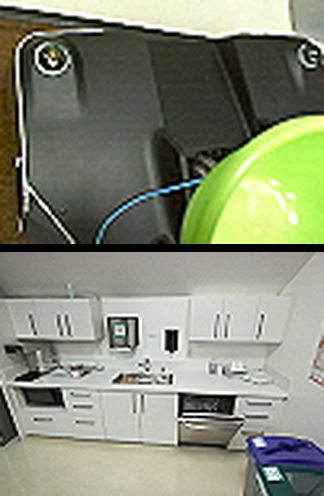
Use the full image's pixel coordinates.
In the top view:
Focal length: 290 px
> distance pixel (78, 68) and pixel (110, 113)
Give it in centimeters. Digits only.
9.1
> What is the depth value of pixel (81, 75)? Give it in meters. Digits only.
0.461
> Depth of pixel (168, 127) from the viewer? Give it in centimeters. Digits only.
53.3
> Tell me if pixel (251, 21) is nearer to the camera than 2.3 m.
Yes.
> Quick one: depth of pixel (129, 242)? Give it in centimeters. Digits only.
41.1
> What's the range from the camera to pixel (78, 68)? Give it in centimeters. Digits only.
46.2
